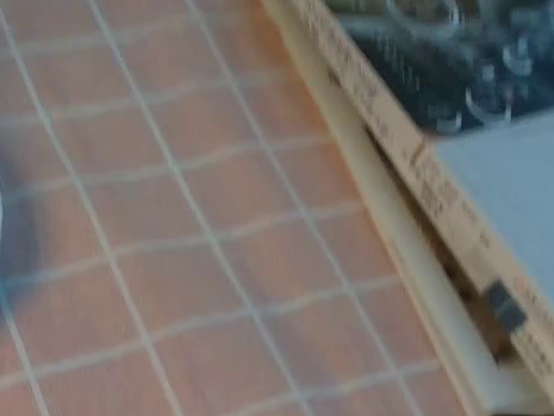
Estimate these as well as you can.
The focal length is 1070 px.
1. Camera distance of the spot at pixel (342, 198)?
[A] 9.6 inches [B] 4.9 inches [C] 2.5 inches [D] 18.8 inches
D
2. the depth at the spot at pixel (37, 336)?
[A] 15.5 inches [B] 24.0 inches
A
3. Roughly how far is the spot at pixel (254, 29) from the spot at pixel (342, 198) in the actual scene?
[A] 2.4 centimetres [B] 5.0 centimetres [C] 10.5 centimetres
C
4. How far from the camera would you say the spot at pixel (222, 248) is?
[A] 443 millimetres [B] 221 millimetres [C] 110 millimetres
A
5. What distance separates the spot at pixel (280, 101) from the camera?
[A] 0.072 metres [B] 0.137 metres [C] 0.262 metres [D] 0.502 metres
D
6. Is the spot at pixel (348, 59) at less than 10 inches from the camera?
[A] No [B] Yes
A
